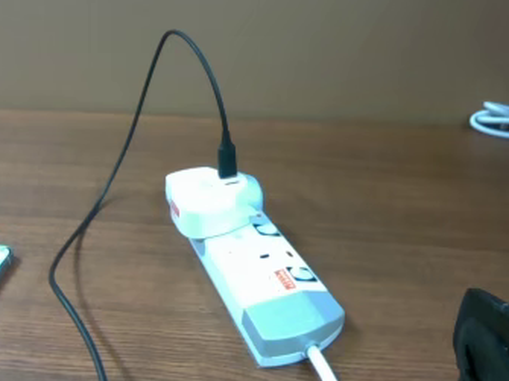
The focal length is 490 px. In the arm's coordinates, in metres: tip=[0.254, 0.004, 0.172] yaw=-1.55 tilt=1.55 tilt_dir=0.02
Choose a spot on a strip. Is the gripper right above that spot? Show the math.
Strip: pixel (268, 283)
Where the gripper would land: below the image
Error right in the image ≈ 0.039 m
Error up in the image ≈ 0.185 m
Image right, in the arm's axes = (cos(yaw), sin(yaw)) = (cos(-1.55), sin(-1.55)) = (0.021, -1.000)
Image up, in the arm's axes = (-sin(yaw), cos(yaw)) = (1.000, 0.021)
Move = error right × image right + error up × image up = 0.039 × (0.021, -1.000) + 0.185 × (1.000, 0.021) = (0.186, -0.035) m
Target = tip + move = (0.254, 0.004) + (0.186, -0.035) = (0.440, -0.031) m
Distance to move = √(0.186² + (-0.035)²) = 0.189 m
Lined up (within 0.02 m)? 0.189 ≥ 0.02, so no
